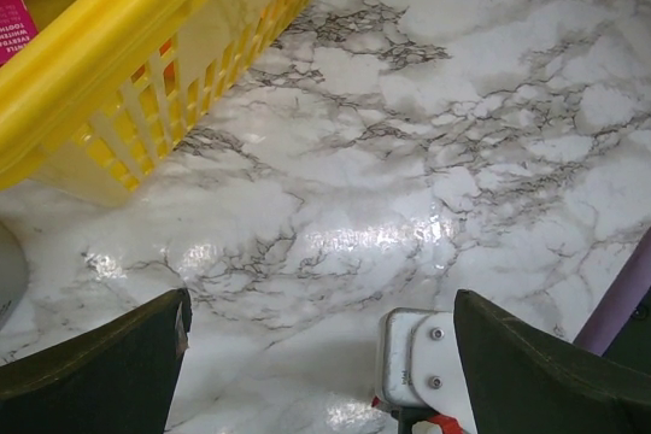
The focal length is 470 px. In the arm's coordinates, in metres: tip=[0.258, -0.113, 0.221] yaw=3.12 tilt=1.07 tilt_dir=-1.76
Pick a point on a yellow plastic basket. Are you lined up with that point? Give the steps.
Yellow plastic basket: at (81, 115)
Where the gripper would land if it went straight down: (251, 315)
Offset right in the picture: about -0.069 m
Offset up in the picture: about 0.047 m
Picture right, in the arm's axes = (cos(yaw), sin(yaw)) = (cos(3.12), sin(3.12)) = (-1.000, 0.022)
Picture up, in the arm's axes = (-sin(yaw), cos(yaw)) = (-0.022, -1.000)
Move = offset right * picture right + offset up * picture up = -0.069 * (-1.000, 0.022) + 0.047 * (-0.022, -1.000) = (0.068, -0.049) m
Target = tip + move = (0.258, -0.113) + (0.068, -0.049) = (0.326, -0.162) m
Length of the move = sqrt(0.068^2 + (-0.049)^2) = 0.084 m
Lined up (within 0.02 m)? 0.084 >= 0.02, so no
